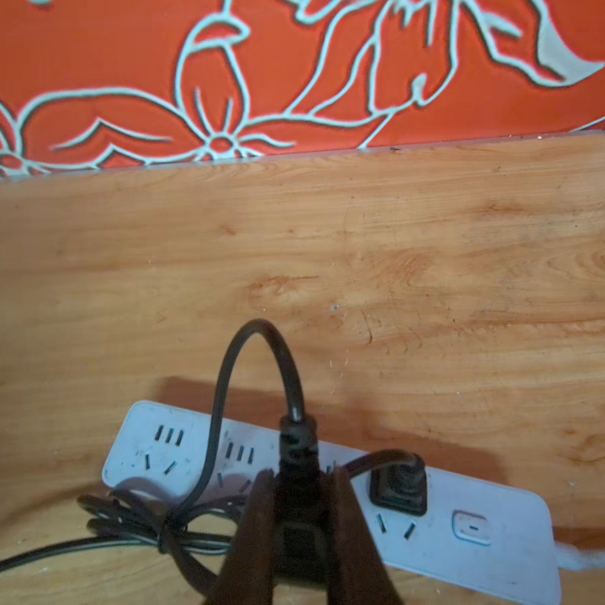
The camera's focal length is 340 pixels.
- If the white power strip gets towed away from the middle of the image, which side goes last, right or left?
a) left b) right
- a
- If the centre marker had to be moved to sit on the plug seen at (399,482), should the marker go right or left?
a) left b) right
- b
